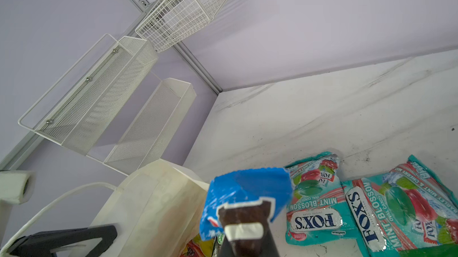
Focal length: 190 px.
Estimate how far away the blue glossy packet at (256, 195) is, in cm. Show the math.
True size ~ 4.3 cm
Edge pixels: (203, 210), (292, 185)
Size in pixels = sqrt((292 - 203)**2 + (210 - 185)**2) = 92 px
Distance from the camera = focal length * true size / size in pixels = 190 * 4.3 / 92 = 8.9 cm
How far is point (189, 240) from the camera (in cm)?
43.0
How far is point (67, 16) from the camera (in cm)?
52.9
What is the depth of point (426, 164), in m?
0.331
